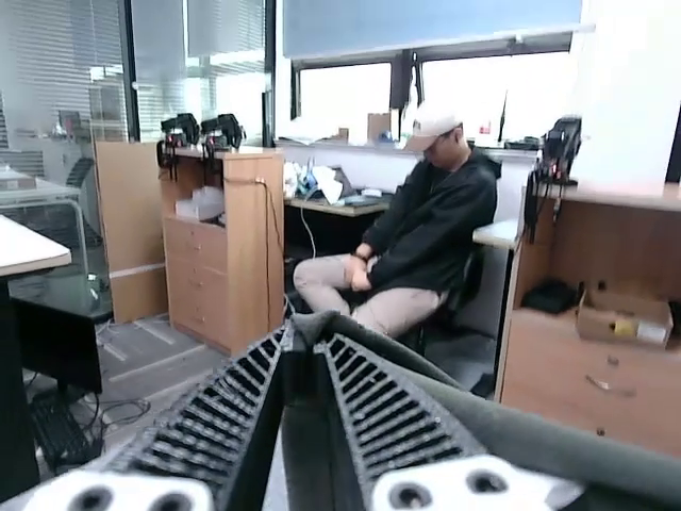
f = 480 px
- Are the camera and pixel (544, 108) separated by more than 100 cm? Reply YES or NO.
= YES
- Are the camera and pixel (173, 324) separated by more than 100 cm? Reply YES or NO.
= YES
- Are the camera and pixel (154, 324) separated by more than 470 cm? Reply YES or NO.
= NO
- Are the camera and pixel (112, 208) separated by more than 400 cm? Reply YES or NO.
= NO
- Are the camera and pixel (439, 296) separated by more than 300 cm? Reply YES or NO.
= NO
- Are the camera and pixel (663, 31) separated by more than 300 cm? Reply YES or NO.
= NO
